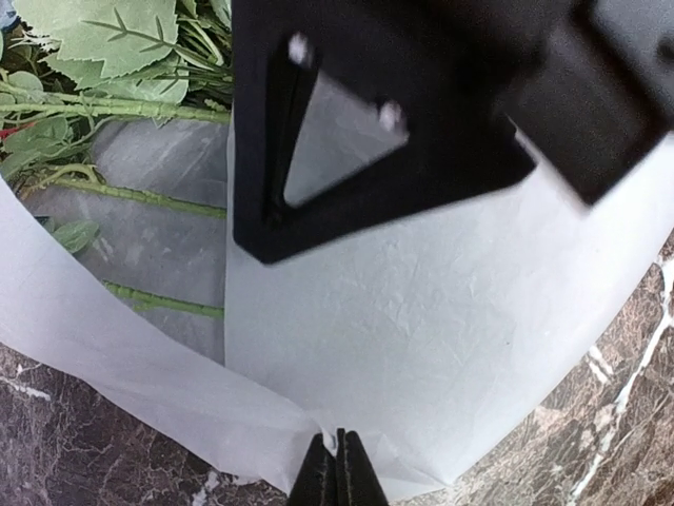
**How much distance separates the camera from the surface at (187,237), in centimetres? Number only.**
17.5

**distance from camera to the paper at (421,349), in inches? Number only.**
5.6

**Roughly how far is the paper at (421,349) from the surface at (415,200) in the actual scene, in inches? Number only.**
3.5

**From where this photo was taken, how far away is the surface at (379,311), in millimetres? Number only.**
145

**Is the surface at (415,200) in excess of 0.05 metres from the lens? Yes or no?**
yes

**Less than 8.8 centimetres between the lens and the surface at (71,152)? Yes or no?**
no

